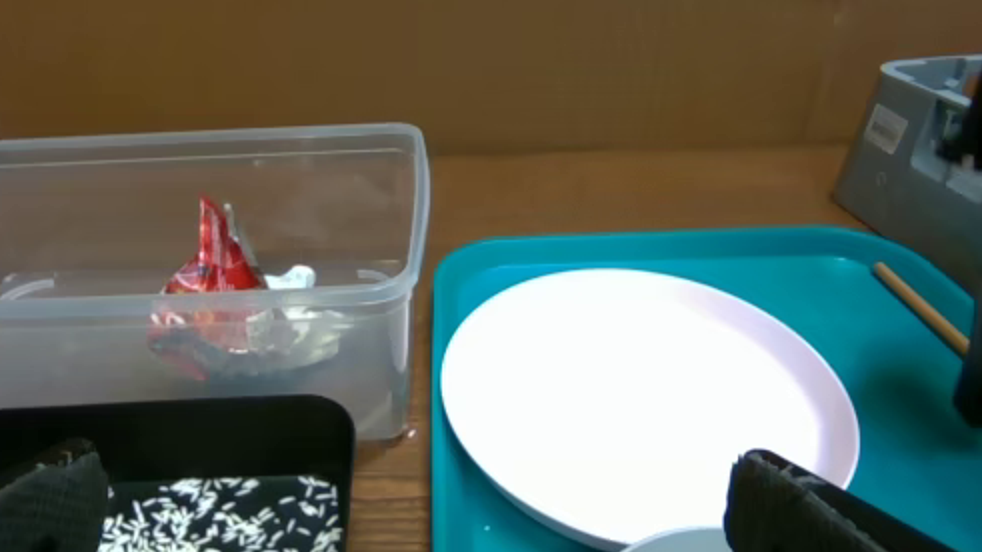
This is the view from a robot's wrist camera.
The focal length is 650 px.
Input: How far left or right should I steer the arm to line up with the white plate at 625,375, in millimetres? Answer in JSON. Count right as positive.
Output: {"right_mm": 107}
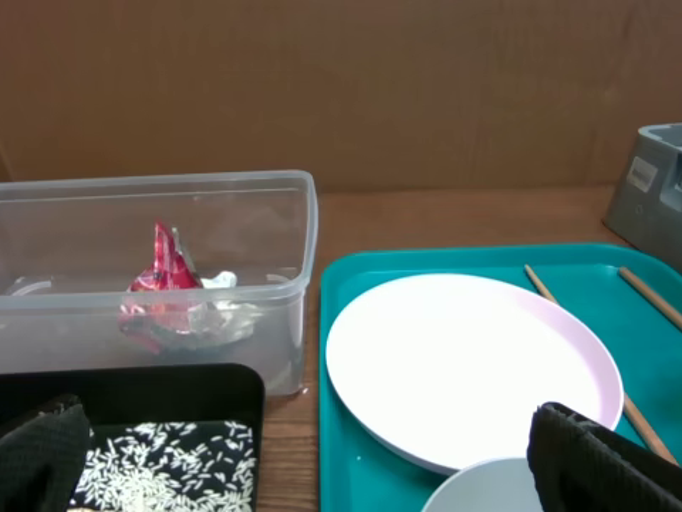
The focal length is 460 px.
Input: How far left or right should I steer the arm to line up with the white plate at 456,349, in millimetres? Answer in JSON. Positive means right.
Output: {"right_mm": 108}
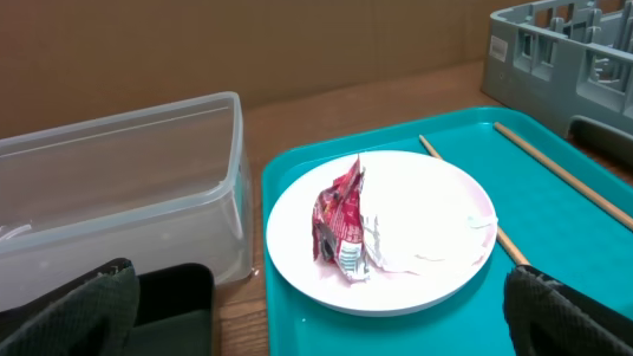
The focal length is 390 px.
Input: How far left or right should I steer the arm to line up with the tray at 575,243, in millimetres? Answer in JSON. Count right as positive.
Output: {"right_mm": 192}
